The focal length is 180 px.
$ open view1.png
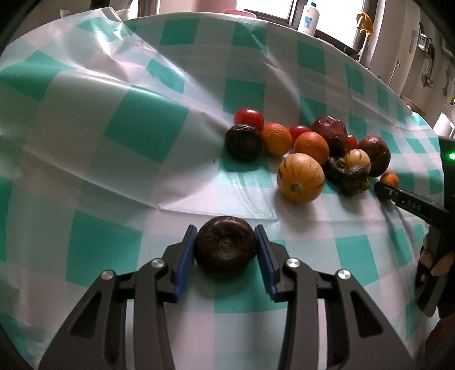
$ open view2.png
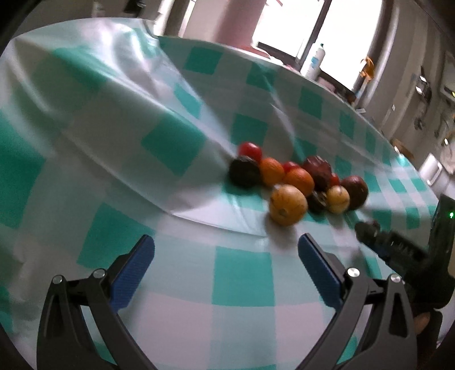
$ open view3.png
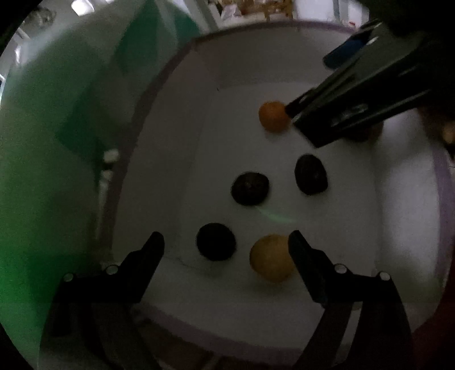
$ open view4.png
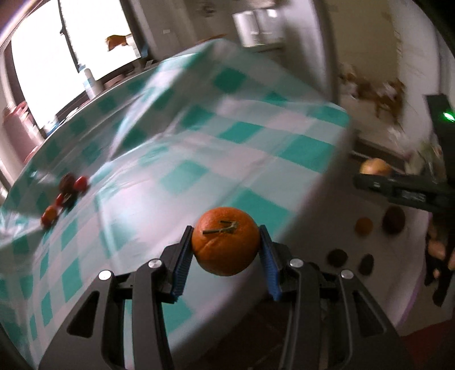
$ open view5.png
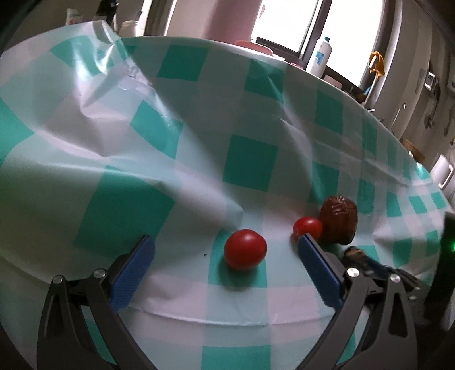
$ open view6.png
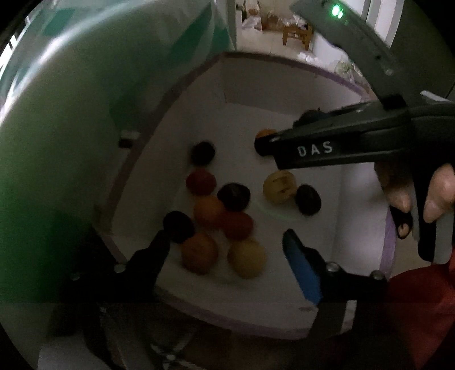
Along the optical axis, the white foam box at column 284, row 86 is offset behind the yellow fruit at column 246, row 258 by 77 millimeters.
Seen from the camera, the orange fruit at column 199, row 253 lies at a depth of 183 millimeters.
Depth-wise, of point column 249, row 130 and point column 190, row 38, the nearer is point column 190, row 38.
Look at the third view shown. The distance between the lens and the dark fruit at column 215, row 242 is 175 millimeters.
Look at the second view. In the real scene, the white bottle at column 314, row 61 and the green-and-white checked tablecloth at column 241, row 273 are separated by 1046 millimeters, point to point.
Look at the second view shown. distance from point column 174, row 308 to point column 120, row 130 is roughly 141 millimeters
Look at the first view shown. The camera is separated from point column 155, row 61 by 167 millimeters.
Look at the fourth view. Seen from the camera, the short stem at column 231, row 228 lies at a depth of 94 millimeters.
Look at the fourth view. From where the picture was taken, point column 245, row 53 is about 297 millimeters away.
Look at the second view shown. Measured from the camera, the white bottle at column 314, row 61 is 685 millimeters away.
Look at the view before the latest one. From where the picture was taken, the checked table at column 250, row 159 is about 200 millimeters away.
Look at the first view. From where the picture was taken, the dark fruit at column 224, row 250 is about 99 millimeters away.
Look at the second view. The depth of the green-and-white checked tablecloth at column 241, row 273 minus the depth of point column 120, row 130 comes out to 31 millimeters.
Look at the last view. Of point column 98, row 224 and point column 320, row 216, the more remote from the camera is point column 320, row 216.
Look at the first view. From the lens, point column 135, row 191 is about 122 millimeters away.
